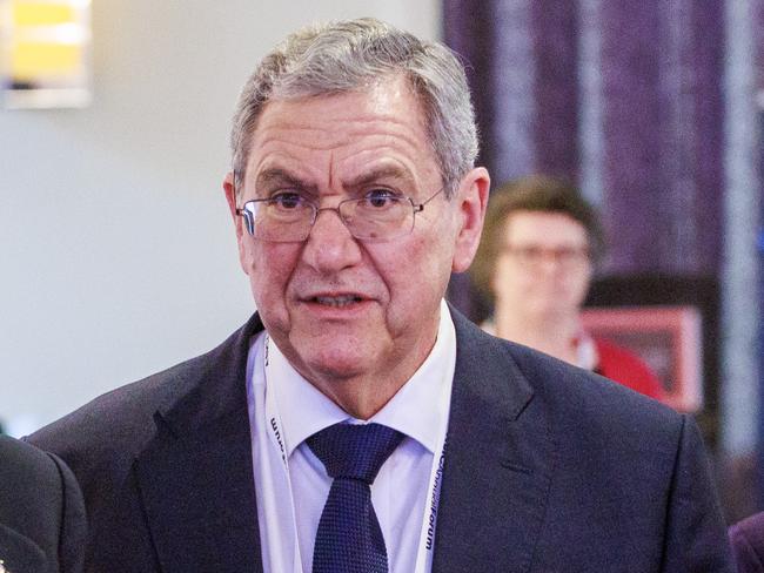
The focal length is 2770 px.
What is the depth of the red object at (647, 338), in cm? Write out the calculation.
Opposite edges: (583, 327), (702, 327)
Physical span ≈ 32.6 cm
Span in the image = 702 - 583 = 119 px
Depth = focal length * physical span / span in the image = 2770 * 32.6 / 119 = 758.8 cm
